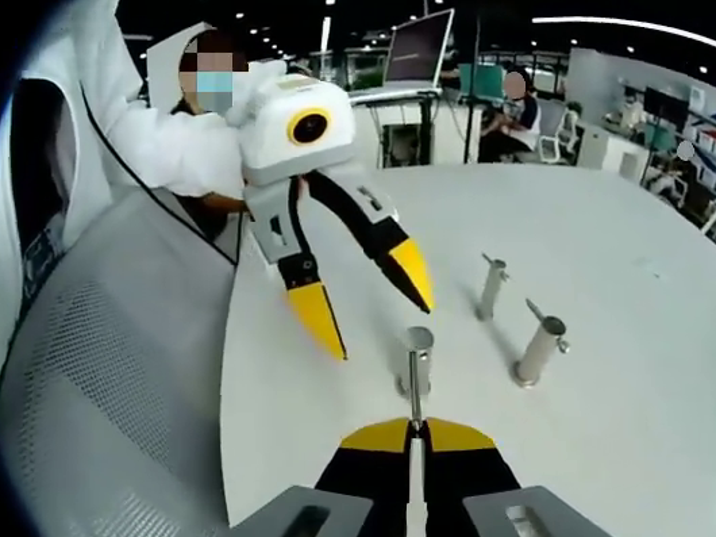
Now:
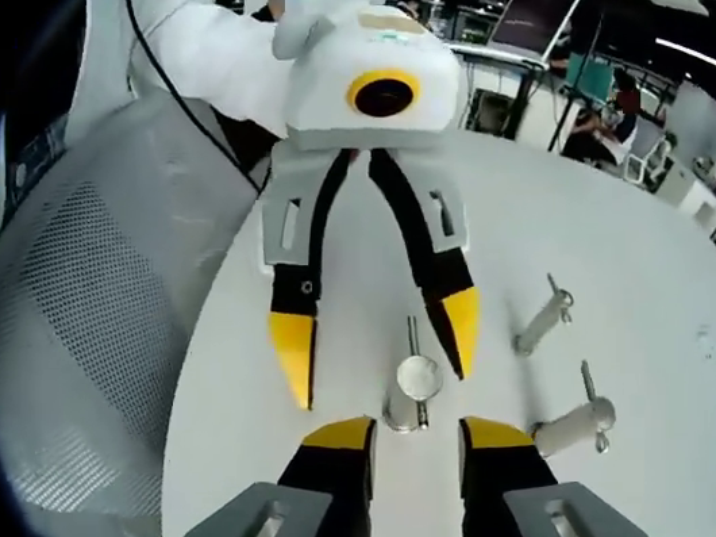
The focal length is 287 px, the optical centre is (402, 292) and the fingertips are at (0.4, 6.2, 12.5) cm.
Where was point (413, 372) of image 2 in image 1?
[411, 335]
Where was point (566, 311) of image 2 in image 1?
[504, 273]
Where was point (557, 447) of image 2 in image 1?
[539, 370]
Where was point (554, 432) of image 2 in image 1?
[530, 361]
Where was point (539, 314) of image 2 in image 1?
[486, 285]
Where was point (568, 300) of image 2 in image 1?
[502, 265]
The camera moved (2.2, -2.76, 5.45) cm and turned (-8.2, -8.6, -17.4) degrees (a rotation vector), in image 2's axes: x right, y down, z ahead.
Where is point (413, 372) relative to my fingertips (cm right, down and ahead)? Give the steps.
Match in image 1: (411, 335)
Lens distortion: small
Without the rotation = (411, 335) rotated by (8.2, 8.6, 17.4) degrees = (446, 302)
Disparity in y = 302 - 372 = -70 px
Pixels from centre = 302 - 292 = 10 px
Depth = (focal length · move down - pixels from centre · move ahead) / disparity = (287 · (-2.76) - 10 · 5.45) / (-70) = (-792.12 - 54.5) / (-70) = -846.62 / (-70) = 12.1 cm
Right of the camera = (x - centre x) · depth / focal length = (413 - 402) · 12.1 / 287 = 0.5 cm
Down from the camera = (y - centre y) · depth / focal length = (372 - 292) · 12.1 / 287 = 3.4 cm
From the fingertips = (right, down, depth) - fingertips = (0.5, 3.4, 12.1) - (0.4, 6.2, 12.5) = (0.1, -2.8, -0.4) cm
Between the fingers? no
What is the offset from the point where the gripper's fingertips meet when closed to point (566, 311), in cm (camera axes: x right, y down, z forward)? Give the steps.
Match in image 1: (504, 273)
Lens distortion: significant, but it mostly cancels in the depth
Without the rotation = (504, 273) rotated by (8.2, 8.6, 17.4) degrees = (564, 270)
Disparity in y = 270 - 311 = -41 px
Pixels from centre = 270 - 292 = -22 px
Depth = (focal length · move down - pixels from centre · move ahead) / disparity = (287 · (-2.76) - (-22) · 5.45) / (-41) = (-792.12 - (-119.9)) / (-41) = -672.22 / (-41) = 16.4 cm
Right of the camera ≈ 10.6 cm
Down from the camera ≈ 1.2 cm
From the fingertips = (right, down, depth) - fingertips = (10.6, 1.2, 16.4) - (0.4, 6.2, 12.5) = (10.2, -5.0, 3.9) cm
Between the fingers? no
